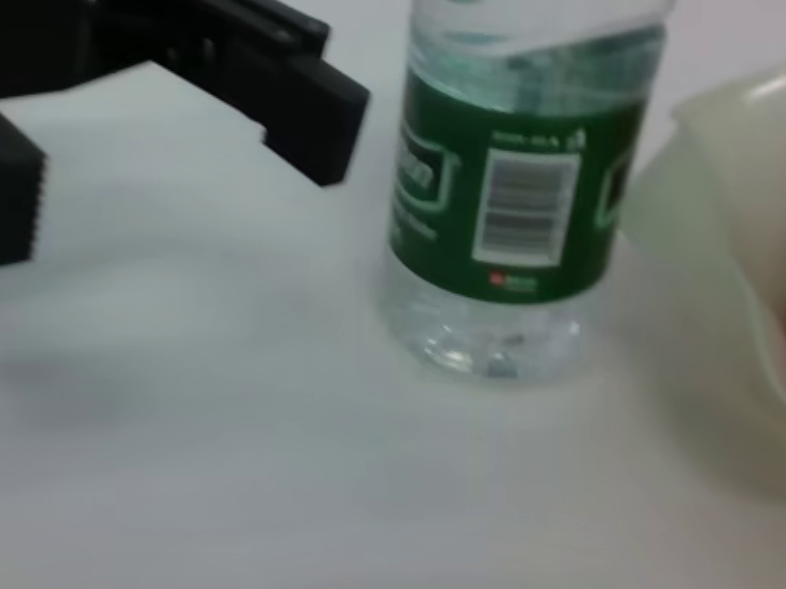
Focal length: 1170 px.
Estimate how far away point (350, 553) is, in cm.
26.2
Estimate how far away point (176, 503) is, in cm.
27.2
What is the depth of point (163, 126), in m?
0.433
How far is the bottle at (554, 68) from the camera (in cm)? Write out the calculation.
Actual size: about 5.8 cm
Opposite edges: (407, 43), (653, 86)
Apparent size = sqrt((653 - 407)^2 + (86 - 43)^2) = 250 px
Depth = focal length * actual size / apparent size = 1170 * 5.8 / 250 = 27.1 cm
